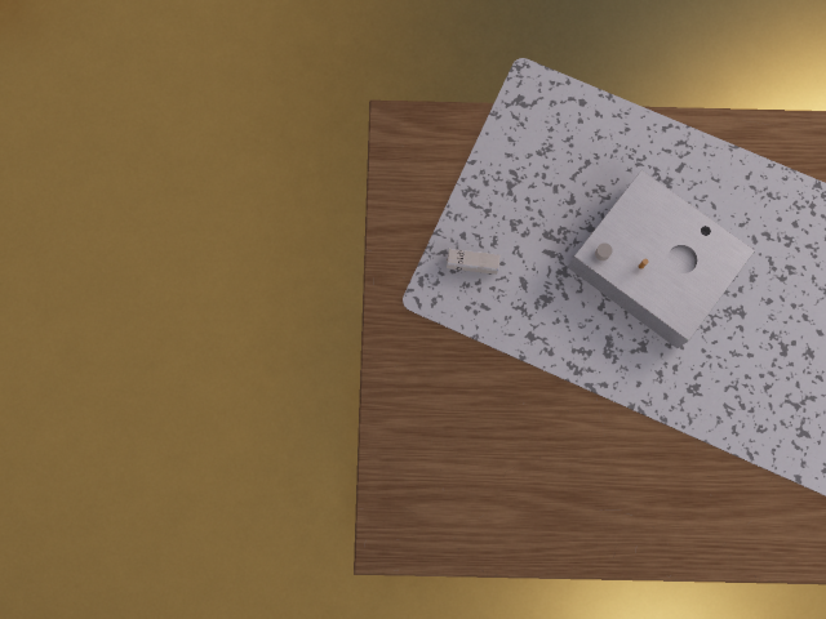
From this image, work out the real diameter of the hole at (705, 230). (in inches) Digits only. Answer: 0.4
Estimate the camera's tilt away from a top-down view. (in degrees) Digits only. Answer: 13
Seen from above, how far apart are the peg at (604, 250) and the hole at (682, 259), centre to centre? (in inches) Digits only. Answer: 3.3
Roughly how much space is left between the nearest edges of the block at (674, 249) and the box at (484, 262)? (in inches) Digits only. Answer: 3.0
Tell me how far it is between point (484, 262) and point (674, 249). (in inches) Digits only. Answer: 7.9
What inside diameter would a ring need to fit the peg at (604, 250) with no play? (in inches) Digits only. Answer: 0.6
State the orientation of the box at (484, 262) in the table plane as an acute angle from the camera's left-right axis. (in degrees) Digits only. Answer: 7
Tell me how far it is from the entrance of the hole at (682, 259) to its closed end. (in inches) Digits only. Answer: 0.3
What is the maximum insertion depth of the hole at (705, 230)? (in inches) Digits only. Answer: 0.5
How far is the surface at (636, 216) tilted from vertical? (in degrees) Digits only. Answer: 90
